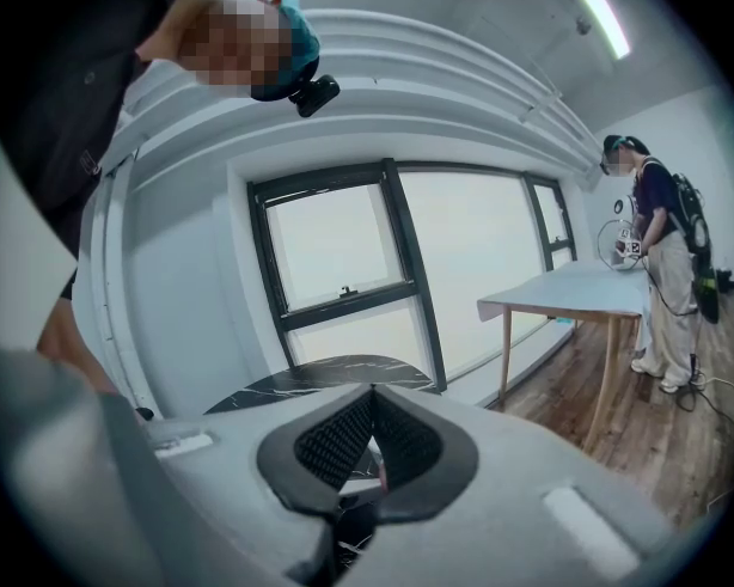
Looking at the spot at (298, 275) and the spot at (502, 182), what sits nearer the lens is the spot at (298, 275).
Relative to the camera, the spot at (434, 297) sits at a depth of 1.238 metres.
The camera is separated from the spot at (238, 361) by 0.695 metres.
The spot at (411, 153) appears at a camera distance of 1.043 metres.
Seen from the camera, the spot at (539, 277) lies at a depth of 1.025 metres.
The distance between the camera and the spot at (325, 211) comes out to 1.100 metres.
